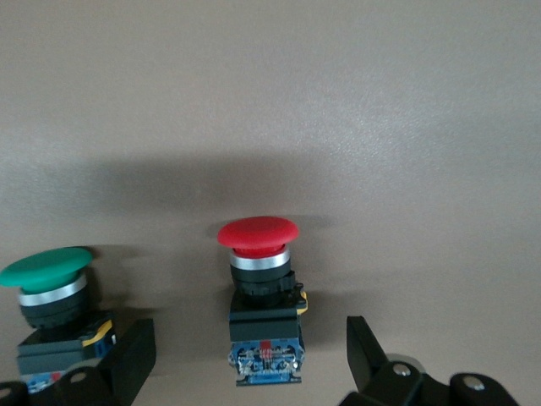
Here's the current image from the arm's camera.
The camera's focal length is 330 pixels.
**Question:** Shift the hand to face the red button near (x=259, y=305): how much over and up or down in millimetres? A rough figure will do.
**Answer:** Just 5 millimetres right and 10 millimetres up.

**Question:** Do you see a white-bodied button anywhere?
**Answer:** No.

